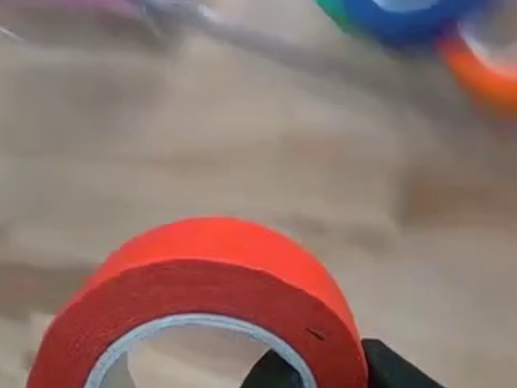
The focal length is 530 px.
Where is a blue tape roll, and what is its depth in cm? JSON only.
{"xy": [417, 25], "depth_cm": 19.3}
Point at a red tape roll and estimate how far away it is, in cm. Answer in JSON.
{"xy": [213, 267], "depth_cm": 8.7}
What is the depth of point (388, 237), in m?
0.234
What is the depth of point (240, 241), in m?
0.097
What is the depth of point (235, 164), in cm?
28.4
